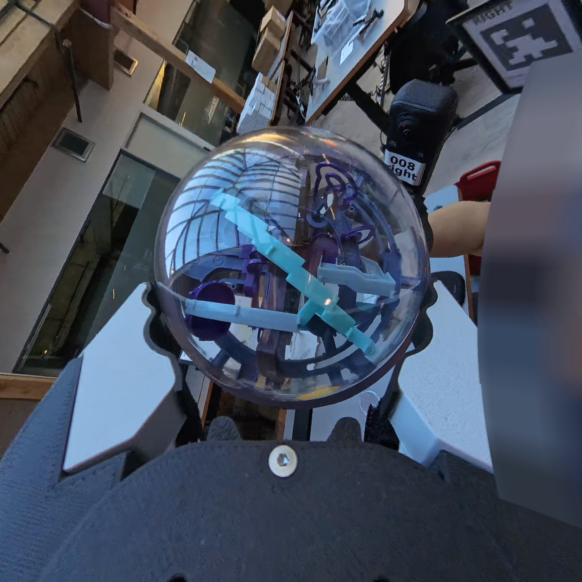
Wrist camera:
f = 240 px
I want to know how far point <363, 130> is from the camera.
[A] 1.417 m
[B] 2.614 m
B
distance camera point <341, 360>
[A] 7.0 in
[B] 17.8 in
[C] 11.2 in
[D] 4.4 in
D
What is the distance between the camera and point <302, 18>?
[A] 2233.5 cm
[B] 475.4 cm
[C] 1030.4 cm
B
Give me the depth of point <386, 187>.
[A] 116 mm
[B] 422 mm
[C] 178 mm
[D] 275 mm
A
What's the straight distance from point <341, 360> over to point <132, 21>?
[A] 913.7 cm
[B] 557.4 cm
B
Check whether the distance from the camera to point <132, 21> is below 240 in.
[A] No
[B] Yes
B
